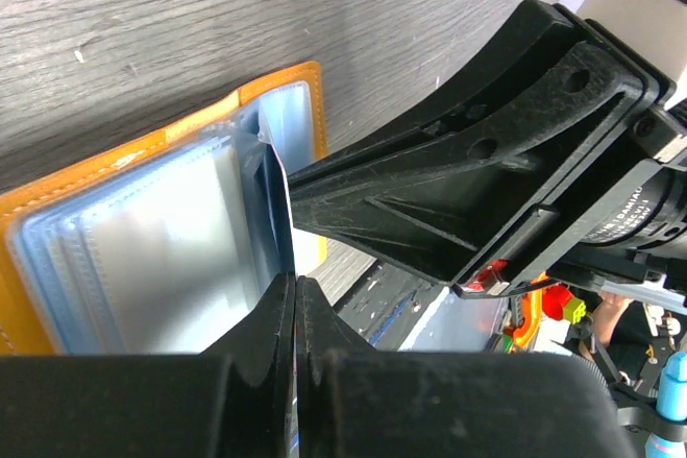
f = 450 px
The distance separating the card holder near (32,252) from the fingertips is 3.0 inches.
